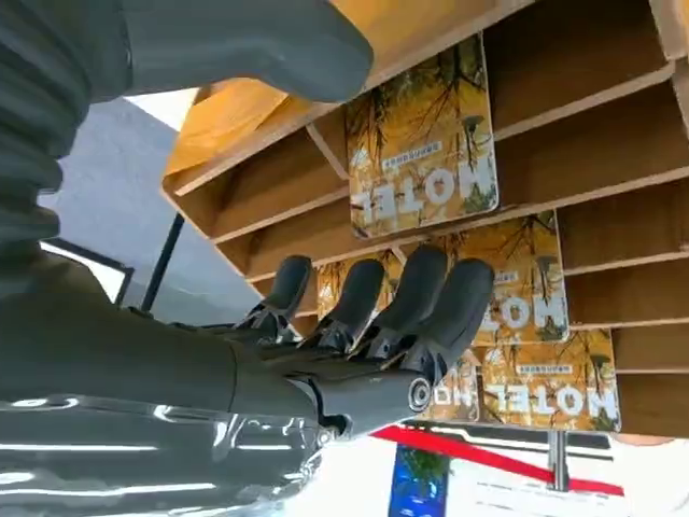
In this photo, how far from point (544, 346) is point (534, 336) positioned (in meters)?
0.040

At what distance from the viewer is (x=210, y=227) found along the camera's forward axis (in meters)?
0.226

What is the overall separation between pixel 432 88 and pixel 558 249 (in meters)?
0.064

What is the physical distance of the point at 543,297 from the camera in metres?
0.146

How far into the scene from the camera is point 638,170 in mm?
114

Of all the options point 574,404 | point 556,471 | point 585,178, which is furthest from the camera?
point 556,471

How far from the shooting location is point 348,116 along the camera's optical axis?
15.9cm

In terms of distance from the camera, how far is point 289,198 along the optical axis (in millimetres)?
191

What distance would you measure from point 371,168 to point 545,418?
119 mm

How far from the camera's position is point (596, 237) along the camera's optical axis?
0.144 metres

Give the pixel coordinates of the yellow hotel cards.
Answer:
(422, 140)

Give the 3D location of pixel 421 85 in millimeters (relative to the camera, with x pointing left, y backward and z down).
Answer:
(-23, -136, -51)

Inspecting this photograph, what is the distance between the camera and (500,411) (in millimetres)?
191

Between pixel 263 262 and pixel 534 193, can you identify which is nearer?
pixel 534 193

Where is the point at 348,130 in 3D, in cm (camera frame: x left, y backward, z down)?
(-0.2, -15.9, -4.3)

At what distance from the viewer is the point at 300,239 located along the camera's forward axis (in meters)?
0.217

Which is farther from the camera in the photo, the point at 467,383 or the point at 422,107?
the point at 467,383

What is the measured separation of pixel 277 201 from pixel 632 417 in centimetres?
16.6
